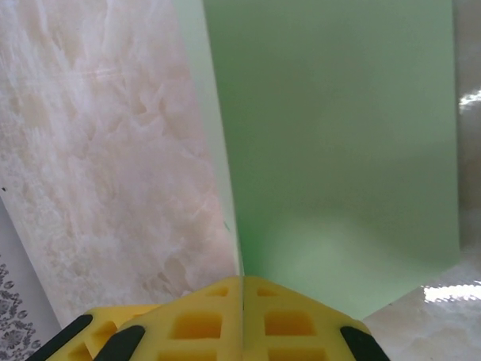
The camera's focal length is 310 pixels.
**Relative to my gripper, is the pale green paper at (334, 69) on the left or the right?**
right

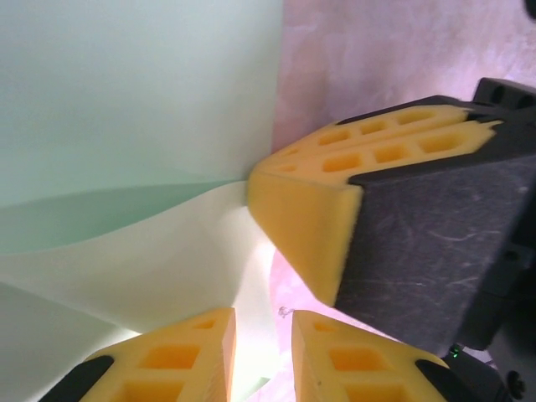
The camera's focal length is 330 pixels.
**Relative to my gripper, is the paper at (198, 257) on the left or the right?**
left

